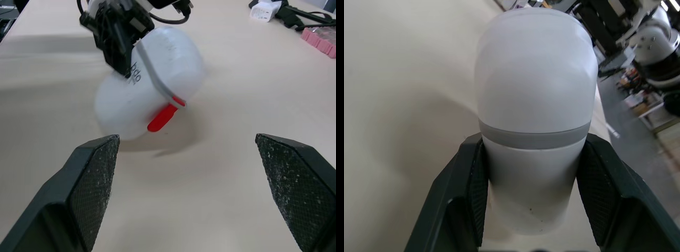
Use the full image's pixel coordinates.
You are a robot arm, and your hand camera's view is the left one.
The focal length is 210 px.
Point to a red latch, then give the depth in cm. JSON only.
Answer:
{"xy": [162, 117], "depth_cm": 17.2}

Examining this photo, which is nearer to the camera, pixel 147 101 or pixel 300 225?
pixel 300 225

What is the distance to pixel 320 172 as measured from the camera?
6.3cm

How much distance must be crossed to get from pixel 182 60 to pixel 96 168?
0.11m

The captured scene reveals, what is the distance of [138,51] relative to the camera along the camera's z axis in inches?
6.81

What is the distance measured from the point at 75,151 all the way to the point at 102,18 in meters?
0.16

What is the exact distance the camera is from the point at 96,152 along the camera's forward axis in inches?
2.85

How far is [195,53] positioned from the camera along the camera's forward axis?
0.17m

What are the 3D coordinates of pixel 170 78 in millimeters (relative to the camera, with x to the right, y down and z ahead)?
(1, -36, 154)

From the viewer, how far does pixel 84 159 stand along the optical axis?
0.222ft

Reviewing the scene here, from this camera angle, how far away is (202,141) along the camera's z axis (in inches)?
7.79

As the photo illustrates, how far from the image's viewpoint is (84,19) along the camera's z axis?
0.689ft

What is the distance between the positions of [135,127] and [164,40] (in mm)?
76

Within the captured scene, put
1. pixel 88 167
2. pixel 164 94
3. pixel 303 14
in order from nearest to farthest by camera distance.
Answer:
1. pixel 88 167
2. pixel 164 94
3. pixel 303 14

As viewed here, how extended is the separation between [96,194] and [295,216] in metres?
0.07

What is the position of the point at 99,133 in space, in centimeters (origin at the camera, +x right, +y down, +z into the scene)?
(-7.0, 0.7, 20.6)

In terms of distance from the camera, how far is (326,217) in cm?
5.9
